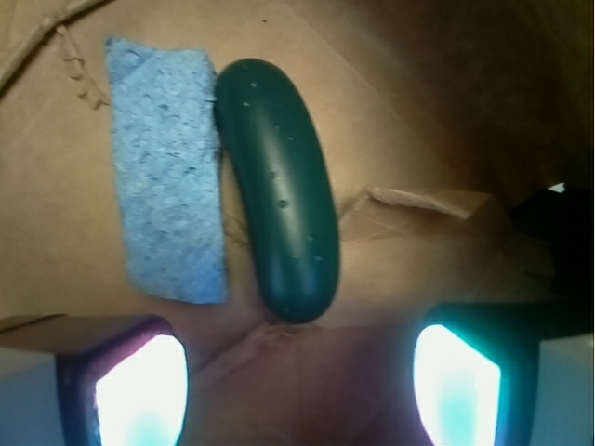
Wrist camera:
| the spot at 215,97 camera depth (centimetres) | 10.7 |
| the spot at 303,326 distance from the spot at 232,312 (centimetres) | 2.8 |
| the spot at 303,326 range from camera (centimetres) | 11.9 |
| viewer distance to the spot at 227,229 (centimetres) | 11.6 |
| viewer distance to the spot at 232,312 (centimetres) | 11.6 |
| the spot at 336,104 camera range (centimetres) | 12.3 |
| estimated 3D distance, the spot at 227,229 to the spot at 336,104 (centimetres) | 6.6 |
| camera depth of the spot at 412,214 (centimetres) | 12.6 |
